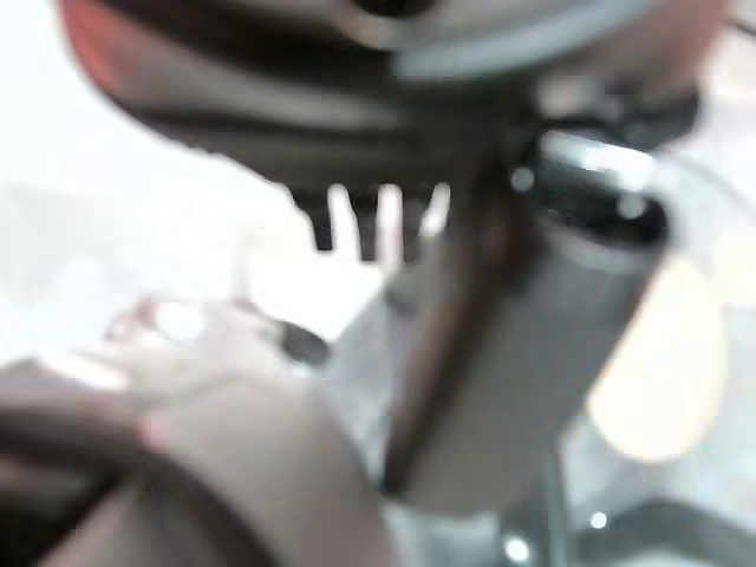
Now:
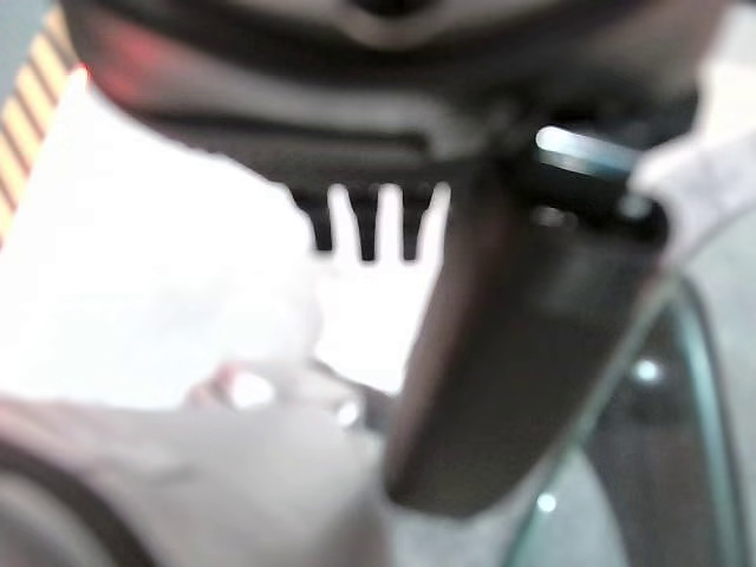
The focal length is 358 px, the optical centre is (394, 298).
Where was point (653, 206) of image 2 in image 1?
on the gripper
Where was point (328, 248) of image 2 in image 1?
on the gripper
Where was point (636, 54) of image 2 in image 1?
on the gripper
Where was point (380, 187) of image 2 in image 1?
on the gripper
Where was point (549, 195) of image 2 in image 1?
on the gripper
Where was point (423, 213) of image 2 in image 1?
on the gripper
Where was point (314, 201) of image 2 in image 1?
on the gripper
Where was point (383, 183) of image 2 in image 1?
on the gripper
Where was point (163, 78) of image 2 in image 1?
on the gripper
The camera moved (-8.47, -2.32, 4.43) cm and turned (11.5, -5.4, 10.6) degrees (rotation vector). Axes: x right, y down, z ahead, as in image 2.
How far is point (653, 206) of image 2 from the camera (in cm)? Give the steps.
In image 1: it moves with the camera, so can't triangulate
Depth ≈ 5.5 cm
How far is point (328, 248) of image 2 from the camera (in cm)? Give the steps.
In image 1: it moves with the camera, so can't triangulate
Depth ≈ 15.1 cm
